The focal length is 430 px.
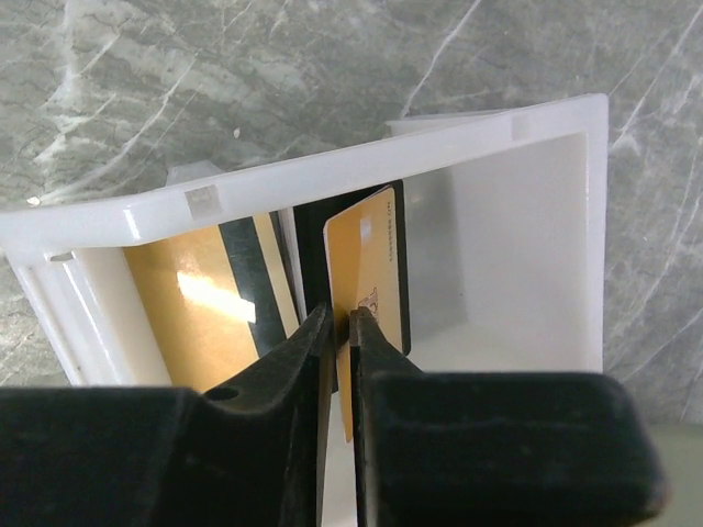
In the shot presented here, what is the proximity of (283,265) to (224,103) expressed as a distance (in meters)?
0.065

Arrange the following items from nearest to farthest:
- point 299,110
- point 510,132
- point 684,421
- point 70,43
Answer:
point 510,132 < point 70,43 < point 299,110 < point 684,421

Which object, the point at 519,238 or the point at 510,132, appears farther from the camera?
the point at 519,238

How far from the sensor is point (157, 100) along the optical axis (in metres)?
0.155

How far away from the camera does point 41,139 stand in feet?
0.476

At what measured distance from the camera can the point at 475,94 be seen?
0.203m

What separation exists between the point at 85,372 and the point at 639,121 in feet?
0.975

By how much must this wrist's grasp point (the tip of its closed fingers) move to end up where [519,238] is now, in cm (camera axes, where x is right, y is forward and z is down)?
(6.6, 2.0, -2.5)

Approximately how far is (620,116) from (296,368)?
0.244 metres

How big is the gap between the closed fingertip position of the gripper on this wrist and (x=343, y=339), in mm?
14

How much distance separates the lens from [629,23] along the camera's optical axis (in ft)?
0.744

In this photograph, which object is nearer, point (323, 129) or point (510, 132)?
point (510, 132)

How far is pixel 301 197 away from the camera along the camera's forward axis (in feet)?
0.340

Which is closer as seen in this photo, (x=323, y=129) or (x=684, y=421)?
(x=323, y=129)

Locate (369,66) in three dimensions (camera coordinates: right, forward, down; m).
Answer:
(0.004, 0.181, -0.082)

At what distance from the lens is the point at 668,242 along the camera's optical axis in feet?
0.942

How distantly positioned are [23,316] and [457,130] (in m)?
0.165

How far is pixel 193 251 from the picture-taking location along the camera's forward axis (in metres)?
0.161

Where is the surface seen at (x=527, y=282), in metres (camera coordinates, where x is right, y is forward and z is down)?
(0.068, 0.176, 0.009)

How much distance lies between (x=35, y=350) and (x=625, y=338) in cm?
33.6

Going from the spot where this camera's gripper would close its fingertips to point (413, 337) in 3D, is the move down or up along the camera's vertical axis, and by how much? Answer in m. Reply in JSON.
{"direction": "down", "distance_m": 0.023}

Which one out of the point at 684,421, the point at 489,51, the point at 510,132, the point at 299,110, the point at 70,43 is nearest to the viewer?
the point at 510,132

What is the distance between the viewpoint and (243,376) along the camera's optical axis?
0.281ft

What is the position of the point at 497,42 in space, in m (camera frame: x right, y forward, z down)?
(0.064, 0.200, -0.102)

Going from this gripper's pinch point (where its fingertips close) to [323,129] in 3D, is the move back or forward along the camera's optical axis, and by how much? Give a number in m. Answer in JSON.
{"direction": "forward", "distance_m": 0.031}

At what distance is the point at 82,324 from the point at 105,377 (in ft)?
0.060

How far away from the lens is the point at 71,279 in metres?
0.121
